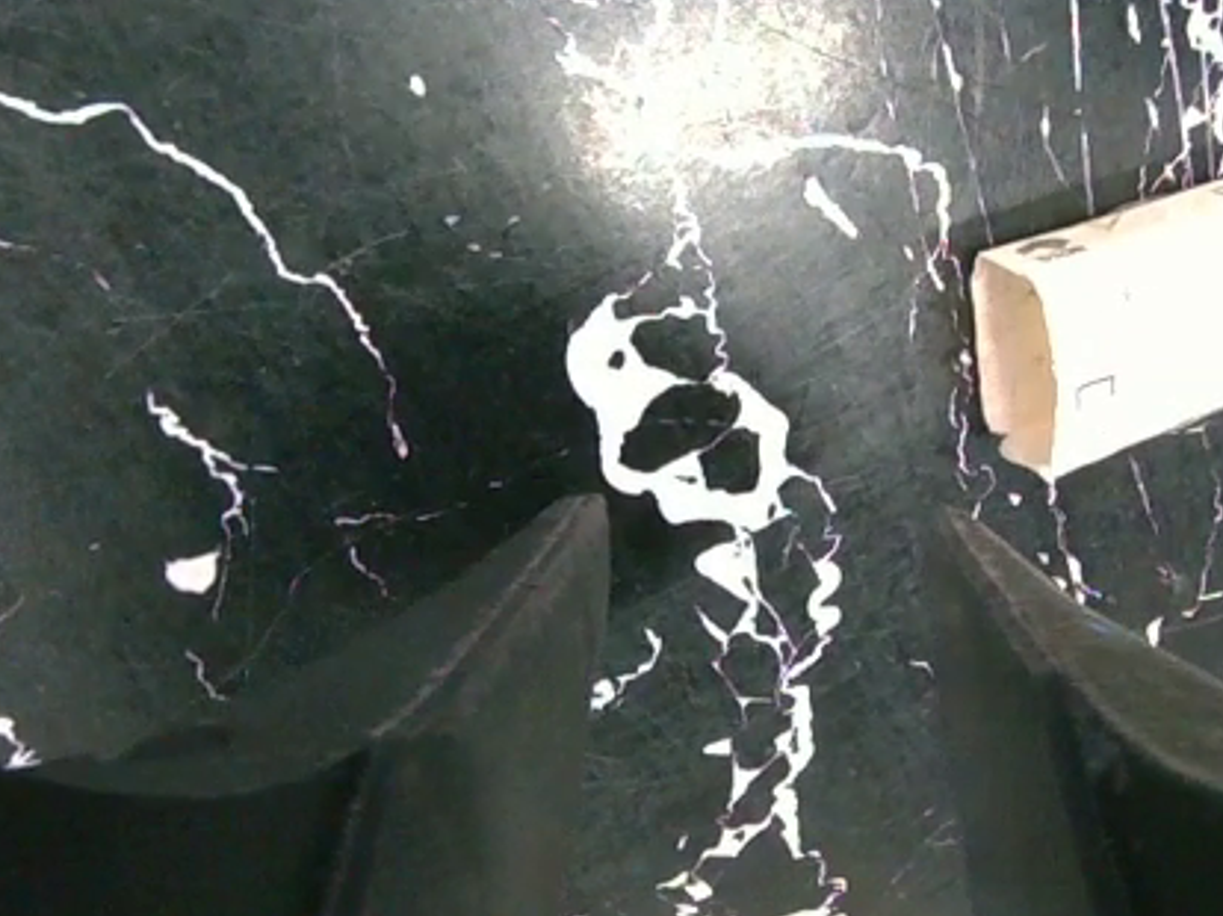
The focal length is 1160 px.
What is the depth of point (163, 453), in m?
0.13
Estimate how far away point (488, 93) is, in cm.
13.1
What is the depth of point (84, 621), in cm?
13.4
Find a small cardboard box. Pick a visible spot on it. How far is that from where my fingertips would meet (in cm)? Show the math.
Where the fingertips would meet: at (761, 532), depth ≈ 14.9 cm
Small cardboard box: at (1141, 320), depth ≈ 15.9 cm
Forward = object depth - fingertip depth = 15.9 - 14.9 = 1.0 cm
Right of the fingertips ≈ 5.2 cm
Down from the fingertips ≈ -2.8 cm
Straight-line distance = sqrt(forward^2 + right^2 + down^2) = sqrt(1.0^2 + 5.2^2 + (-2.8)^2) = 6.0 cm
